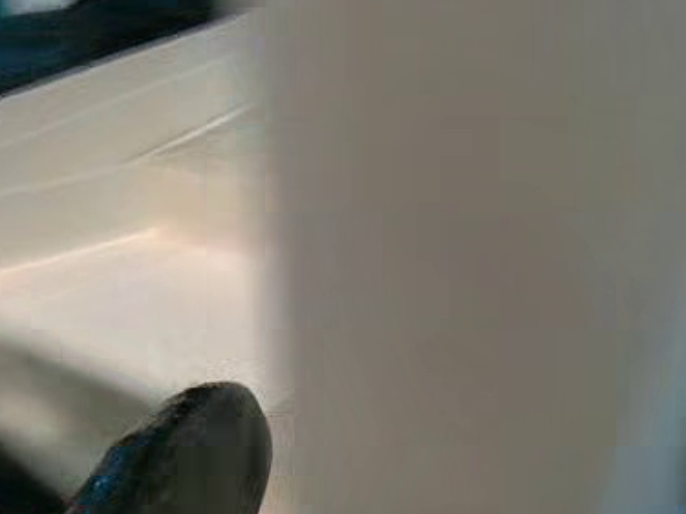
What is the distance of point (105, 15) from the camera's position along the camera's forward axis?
2.866ft

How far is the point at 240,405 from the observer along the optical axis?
8.9 cm

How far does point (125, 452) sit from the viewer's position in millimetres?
75

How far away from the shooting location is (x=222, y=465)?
8.2 centimetres

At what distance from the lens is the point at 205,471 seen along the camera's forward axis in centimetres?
7.8

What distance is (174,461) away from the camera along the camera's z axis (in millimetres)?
72

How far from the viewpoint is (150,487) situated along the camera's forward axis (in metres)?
0.068

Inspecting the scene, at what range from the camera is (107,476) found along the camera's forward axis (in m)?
0.072
